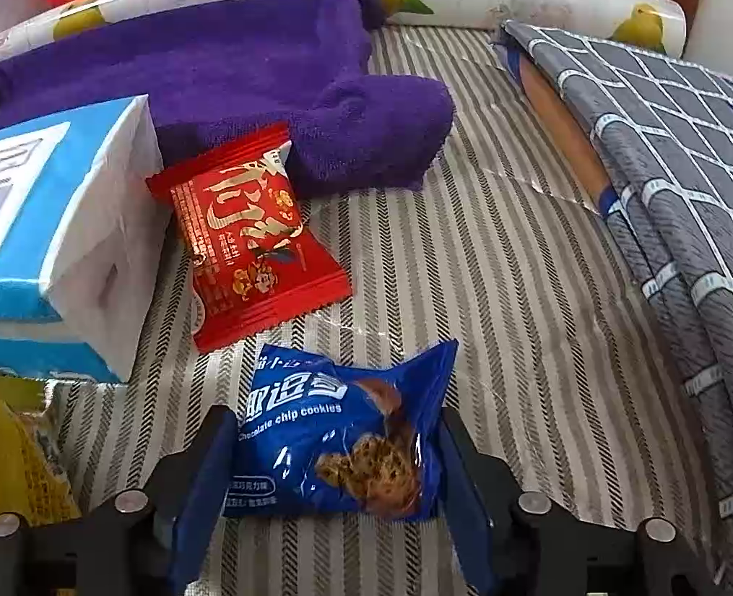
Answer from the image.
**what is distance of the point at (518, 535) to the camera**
7.0 centimetres

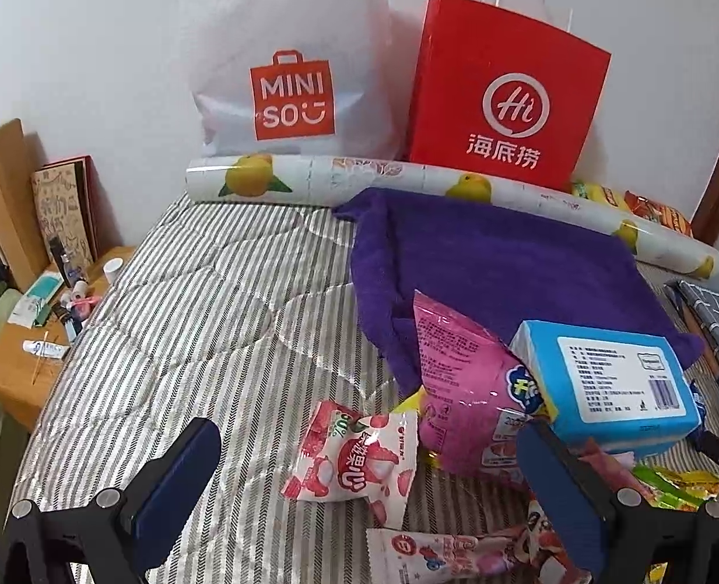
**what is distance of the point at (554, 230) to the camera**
39.1 centimetres

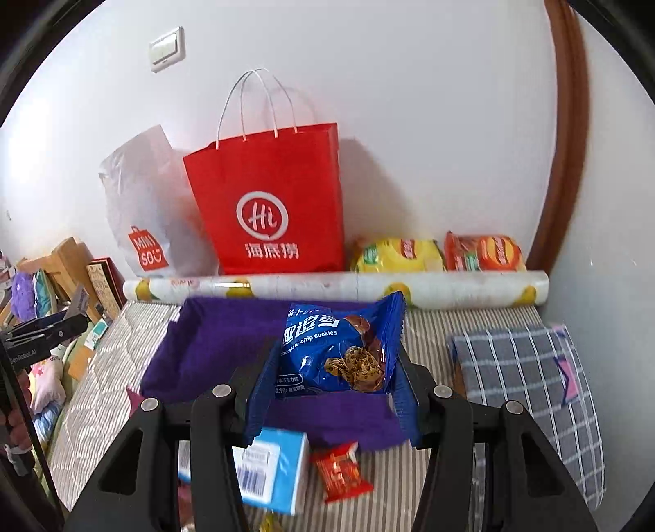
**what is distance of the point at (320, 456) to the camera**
21.4 centimetres

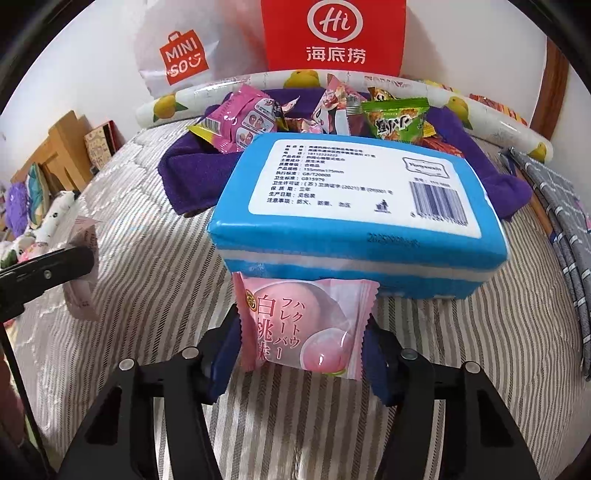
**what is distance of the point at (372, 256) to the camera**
9.6 centimetres

